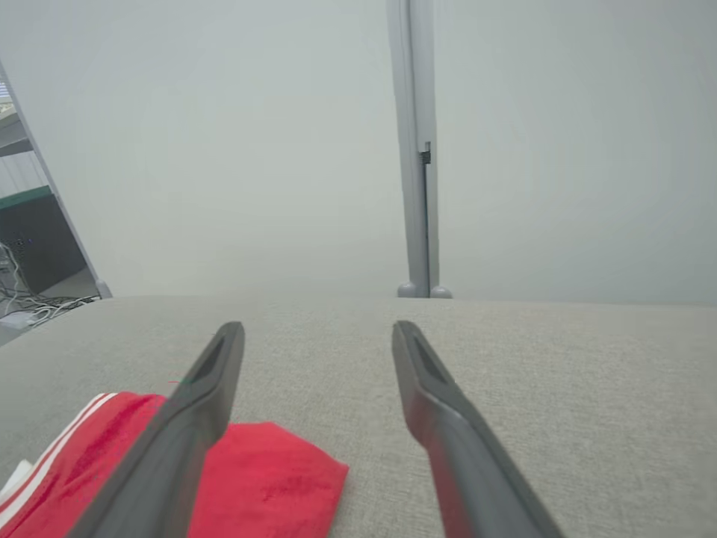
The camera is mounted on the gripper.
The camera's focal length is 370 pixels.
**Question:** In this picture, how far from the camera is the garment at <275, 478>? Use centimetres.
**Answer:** 18.0

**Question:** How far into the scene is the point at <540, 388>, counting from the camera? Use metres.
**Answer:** 0.274

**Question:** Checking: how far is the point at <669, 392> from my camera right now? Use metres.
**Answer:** 0.261

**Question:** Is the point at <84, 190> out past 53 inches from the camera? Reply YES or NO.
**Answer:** NO

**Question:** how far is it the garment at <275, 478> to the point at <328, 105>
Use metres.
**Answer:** 0.635

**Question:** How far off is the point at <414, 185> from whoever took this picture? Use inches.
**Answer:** 27.2

